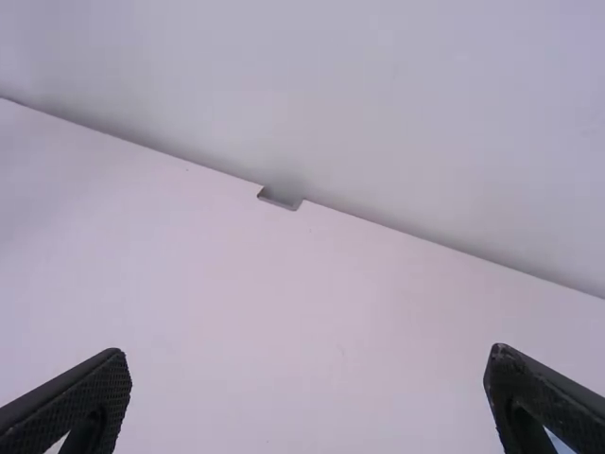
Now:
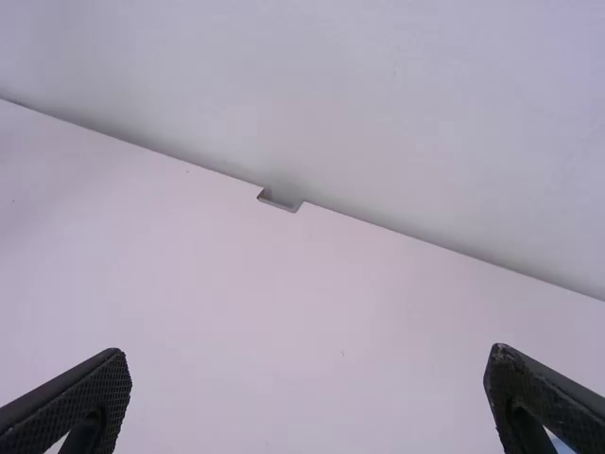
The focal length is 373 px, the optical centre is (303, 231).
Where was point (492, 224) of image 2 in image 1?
[492, 223]
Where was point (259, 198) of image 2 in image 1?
[259, 196]
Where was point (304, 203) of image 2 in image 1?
[305, 202]
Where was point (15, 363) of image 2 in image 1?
[18, 361]
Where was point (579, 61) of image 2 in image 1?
[579, 60]
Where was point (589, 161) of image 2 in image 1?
[589, 159]
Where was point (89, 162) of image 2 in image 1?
[90, 161]
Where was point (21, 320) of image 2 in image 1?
[23, 318]
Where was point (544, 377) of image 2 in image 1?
on the gripper
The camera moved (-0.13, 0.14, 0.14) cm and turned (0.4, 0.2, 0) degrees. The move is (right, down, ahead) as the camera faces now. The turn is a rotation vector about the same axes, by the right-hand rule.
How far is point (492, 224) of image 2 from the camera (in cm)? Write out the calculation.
In image 1: (492, 223)
Lens distortion: small
Corrected for the turn = (492, 223) rotated by (-0.4, -0.2, 0) degrees = (490, 226)
Disparity in x = 490 - 492 = -2 px, too small to triangulate
Estimated depth ≈ 48.0 cm
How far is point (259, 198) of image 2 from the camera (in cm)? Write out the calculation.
In image 1: (259, 196)
Lens distortion: small
Corrected for the turn = (259, 196) rotated by (-0.4, -0.2, 0) degrees = (258, 199)
Disparity in x = 258 - 259 = -1 px, too small to triangulate
Estimated depth ≈ 55.5 cm
